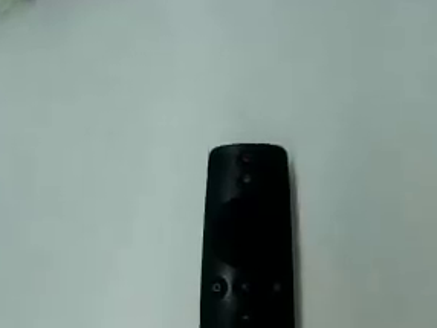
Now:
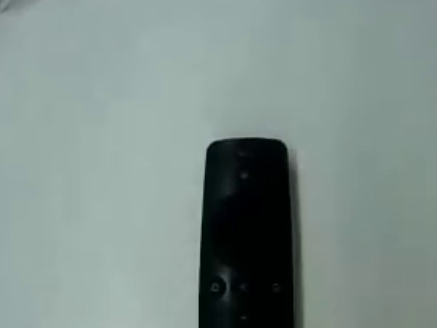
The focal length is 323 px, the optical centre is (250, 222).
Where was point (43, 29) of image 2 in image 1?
[146, 11]
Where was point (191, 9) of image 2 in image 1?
[335, 17]
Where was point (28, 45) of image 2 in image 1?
[129, 25]
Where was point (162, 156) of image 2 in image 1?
[366, 163]
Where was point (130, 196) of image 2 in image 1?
[342, 201]
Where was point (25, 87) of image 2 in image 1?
[144, 69]
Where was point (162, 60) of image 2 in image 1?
[329, 64]
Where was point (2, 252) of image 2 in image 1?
[154, 263]
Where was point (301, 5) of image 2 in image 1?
[432, 32]
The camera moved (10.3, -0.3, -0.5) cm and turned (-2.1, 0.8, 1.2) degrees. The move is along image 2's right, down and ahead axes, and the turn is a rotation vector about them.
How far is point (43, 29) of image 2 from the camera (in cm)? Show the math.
In image 1: (146, 11)
Lens distortion: too large to triangulate
Depth by eye ~ 22.3 cm
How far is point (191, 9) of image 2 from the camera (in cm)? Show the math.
In image 1: (335, 17)
Lens distortion: too large to triangulate
Depth by eye ~ 20.3 cm
